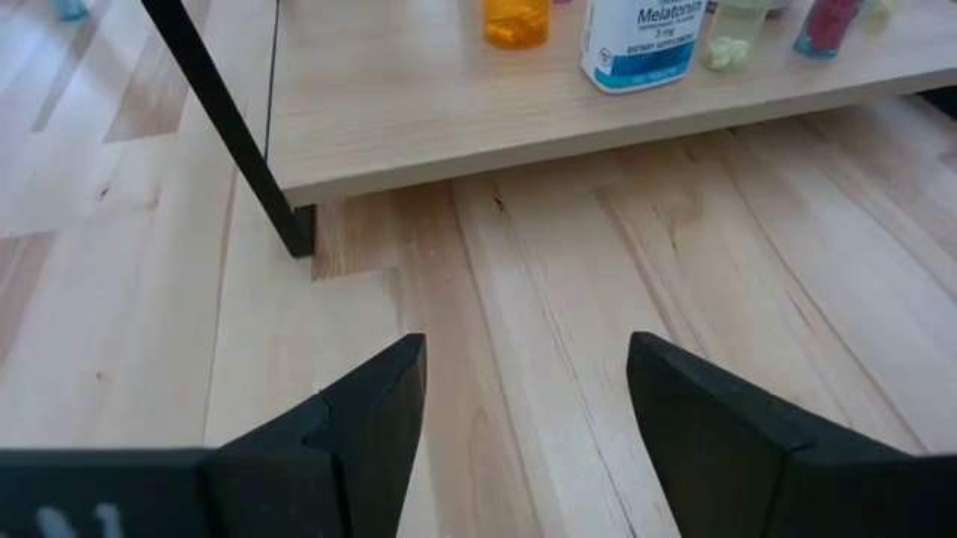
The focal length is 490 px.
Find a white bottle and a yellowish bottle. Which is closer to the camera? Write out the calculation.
White bottle: at (639, 36), depth ≈ 21.8 cm
Yellowish bottle: at (516, 32), depth ≈ 27.2 cm
Depths: 21.8 < 27.2
Closer to the camera: white bottle
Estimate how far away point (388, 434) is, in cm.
8.0
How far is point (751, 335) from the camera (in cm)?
21.5
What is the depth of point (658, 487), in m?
0.179
